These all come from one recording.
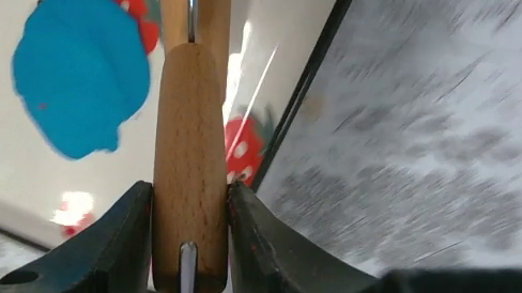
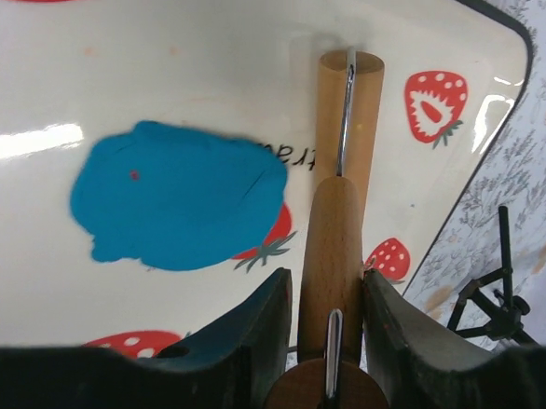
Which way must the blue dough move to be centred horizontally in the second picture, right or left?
right
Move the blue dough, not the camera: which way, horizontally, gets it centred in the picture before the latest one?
right
